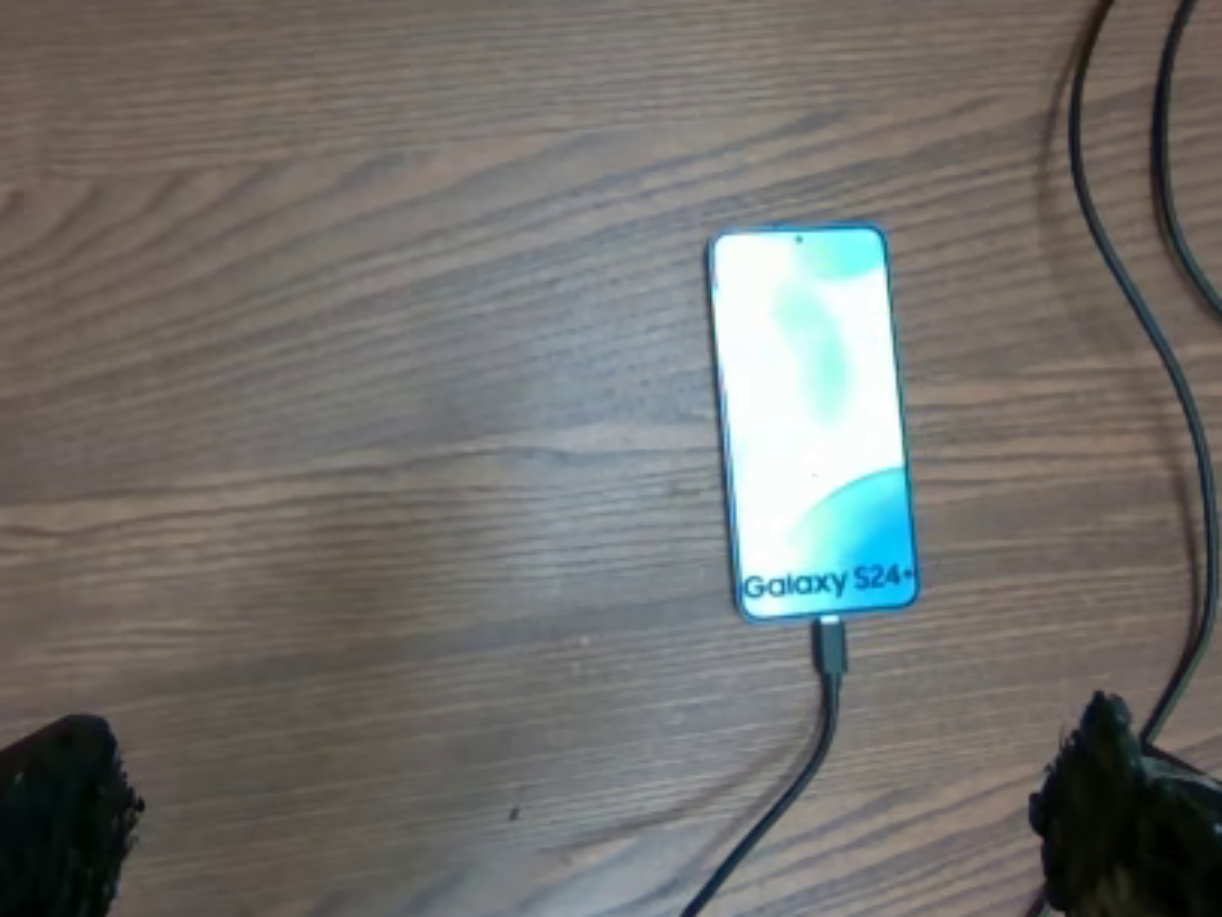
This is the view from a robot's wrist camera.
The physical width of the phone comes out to 0.075 meters.
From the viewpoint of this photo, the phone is 0.401 meters away.
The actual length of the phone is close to 0.155 meters.
